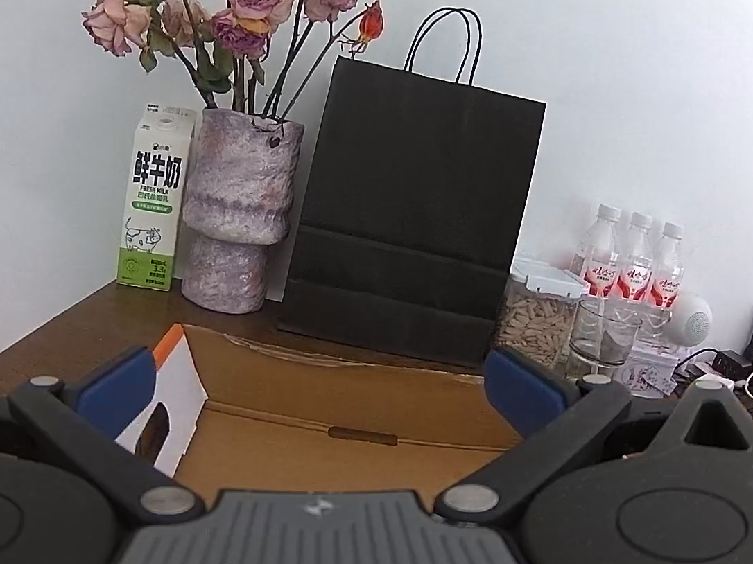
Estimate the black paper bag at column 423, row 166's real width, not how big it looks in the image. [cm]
24.5 centimetres
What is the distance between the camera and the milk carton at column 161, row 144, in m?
0.605 metres
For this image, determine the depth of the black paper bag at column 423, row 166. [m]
0.574 metres
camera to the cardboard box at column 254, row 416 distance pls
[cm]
39.6 centimetres
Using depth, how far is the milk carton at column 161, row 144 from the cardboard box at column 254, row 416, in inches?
14.0 inches
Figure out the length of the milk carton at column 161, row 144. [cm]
22.9 centimetres
